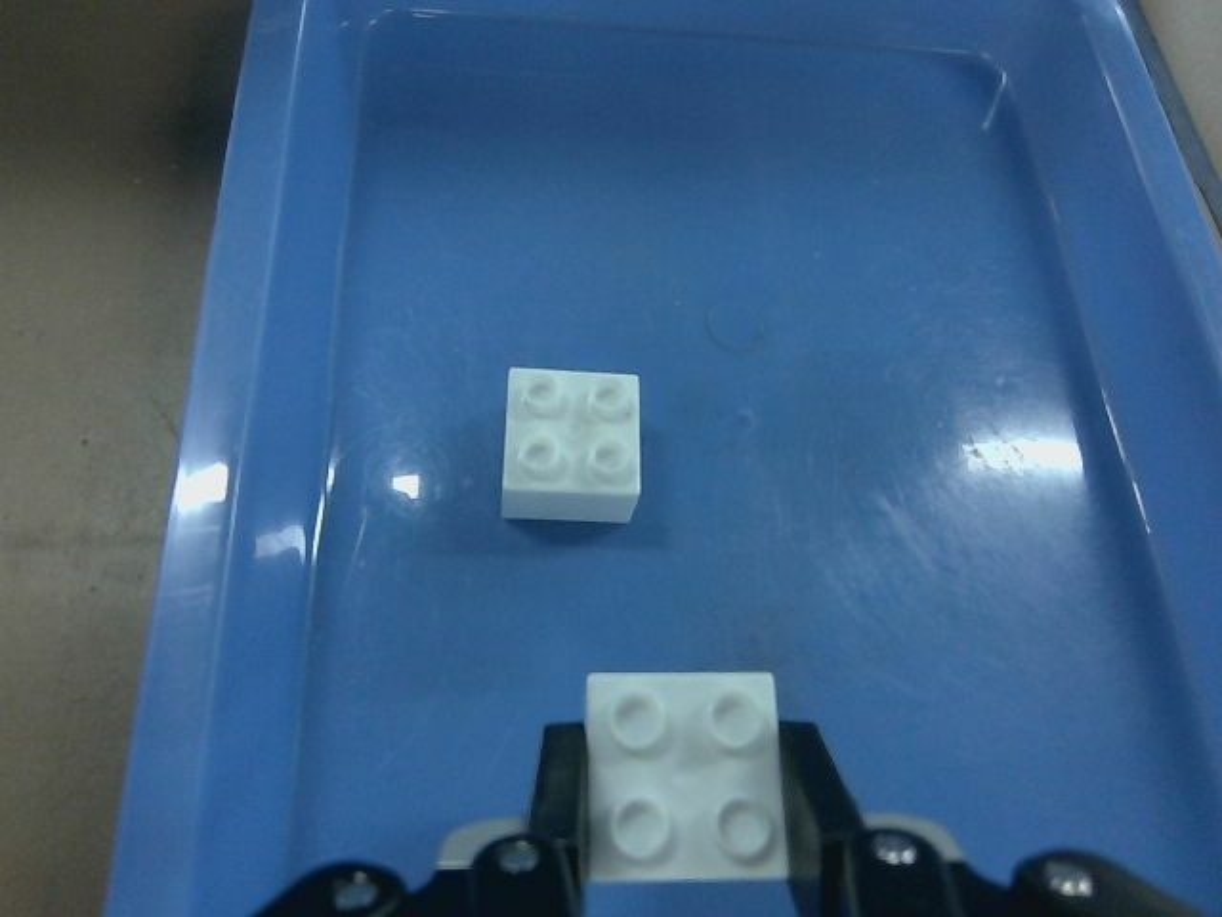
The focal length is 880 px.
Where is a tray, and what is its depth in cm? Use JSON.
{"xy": [888, 243], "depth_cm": 26.7}
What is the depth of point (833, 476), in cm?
23.3
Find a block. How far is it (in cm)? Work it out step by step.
Pixel: (569, 421)
Endpoints: (570, 520), (576, 371)
Apparent size = sqrt((576 - 570)^2 + (520 - 371)^2) = 149 px
Physical size ≈ 3.6 cm
Distance from the camera = focal length * physical size / apparent size = 880 * 3.6 / 149 = 21.3 cm
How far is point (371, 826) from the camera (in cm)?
18.6
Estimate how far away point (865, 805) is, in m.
0.20
